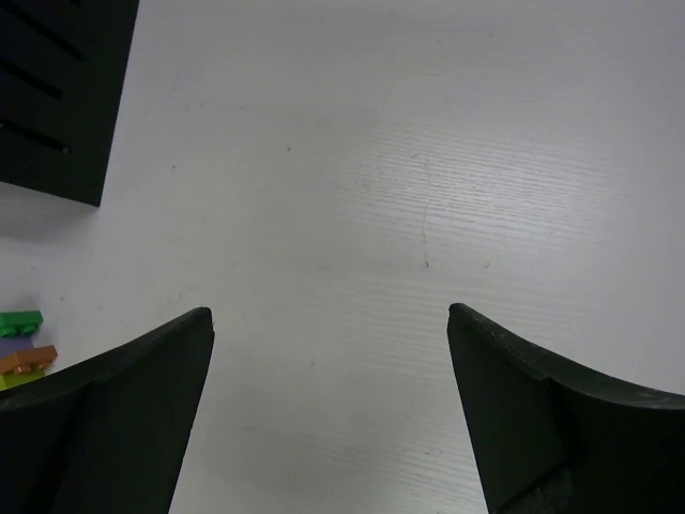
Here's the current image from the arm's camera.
the green plastic brick at (25,323) separation from fingertips (inches) ... 10.8
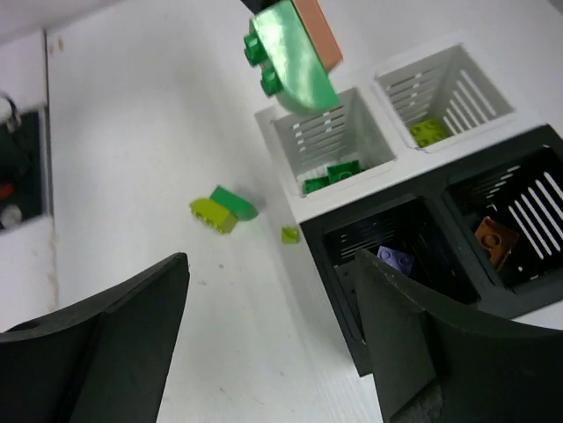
the green lego at (243,211) separation from fingertips (inches) ... 9.1
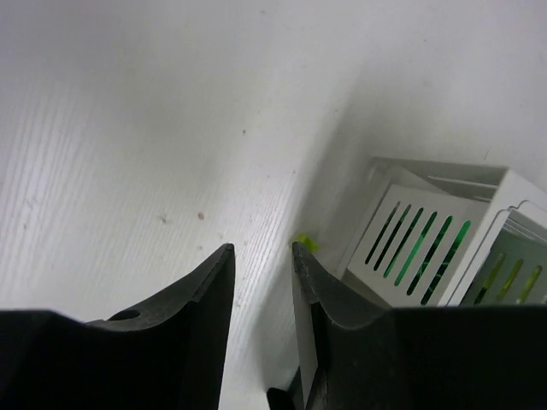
the white bin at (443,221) separation from fingertips (inches) ... 4.0
